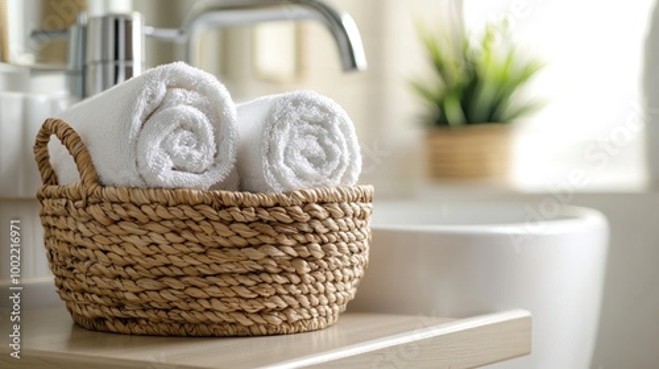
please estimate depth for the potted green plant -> 2.36 metres.
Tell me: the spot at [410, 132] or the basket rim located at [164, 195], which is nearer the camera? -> The basket rim located at [164, 195].
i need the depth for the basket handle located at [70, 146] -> 1.13 metres.
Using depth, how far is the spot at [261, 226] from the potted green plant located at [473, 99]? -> 1.32 metres.
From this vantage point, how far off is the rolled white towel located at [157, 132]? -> 1.08 metres.
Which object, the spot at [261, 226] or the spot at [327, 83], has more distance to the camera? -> The spot at [327, 83].
